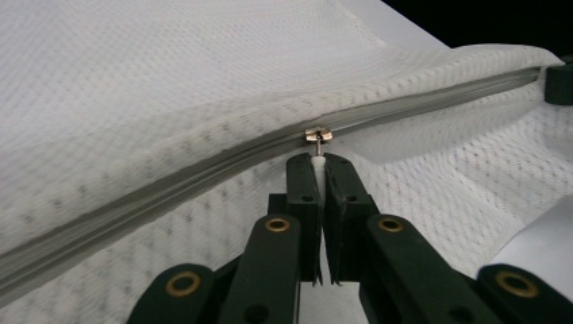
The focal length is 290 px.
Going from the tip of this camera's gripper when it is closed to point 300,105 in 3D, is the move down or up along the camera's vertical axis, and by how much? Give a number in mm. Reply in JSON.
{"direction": "up", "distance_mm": 28}

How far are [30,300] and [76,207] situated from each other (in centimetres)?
2.7

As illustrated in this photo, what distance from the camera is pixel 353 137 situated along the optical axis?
0.145m

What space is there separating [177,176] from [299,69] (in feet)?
0.566

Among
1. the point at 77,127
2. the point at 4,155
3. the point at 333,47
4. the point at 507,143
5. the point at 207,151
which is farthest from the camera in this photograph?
the point at 333,47

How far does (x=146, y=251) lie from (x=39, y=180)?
0.175 ft

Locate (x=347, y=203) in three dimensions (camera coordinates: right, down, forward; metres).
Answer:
(0.015, 0.010, 0.074)

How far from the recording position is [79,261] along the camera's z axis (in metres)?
0.089

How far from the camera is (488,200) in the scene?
0.177 meters

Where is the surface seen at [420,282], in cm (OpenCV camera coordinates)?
(2.4, 2.2, 5.2)

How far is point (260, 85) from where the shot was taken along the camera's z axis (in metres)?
0.214

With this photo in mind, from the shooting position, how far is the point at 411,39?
0.345 metres

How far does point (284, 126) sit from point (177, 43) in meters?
0.167

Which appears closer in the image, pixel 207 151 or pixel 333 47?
pixel 207 151

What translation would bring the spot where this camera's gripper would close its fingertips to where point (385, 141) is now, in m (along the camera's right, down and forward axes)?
(0.044, -0.019, 0.046)

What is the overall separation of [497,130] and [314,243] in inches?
6.70

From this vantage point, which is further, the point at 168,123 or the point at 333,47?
the point at 333,47

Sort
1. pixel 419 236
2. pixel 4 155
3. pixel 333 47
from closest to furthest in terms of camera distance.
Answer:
pixel 419 236 → pixel 4 155 → pixel 333 47

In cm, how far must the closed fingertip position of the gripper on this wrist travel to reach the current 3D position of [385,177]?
6.8

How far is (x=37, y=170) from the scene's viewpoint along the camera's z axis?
0.114 metres

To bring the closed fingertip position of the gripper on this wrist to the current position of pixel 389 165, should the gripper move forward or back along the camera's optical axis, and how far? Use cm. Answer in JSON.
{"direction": "forward", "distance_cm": 5.3}

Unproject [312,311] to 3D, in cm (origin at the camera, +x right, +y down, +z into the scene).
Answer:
(0.9, 5.3, 10.3)

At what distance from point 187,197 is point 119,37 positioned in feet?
0.574

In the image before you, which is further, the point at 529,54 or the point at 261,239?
the point at 529,54

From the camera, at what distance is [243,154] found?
10.5cm

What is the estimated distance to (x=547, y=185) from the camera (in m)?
0.173

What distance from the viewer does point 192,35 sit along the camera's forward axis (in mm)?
238
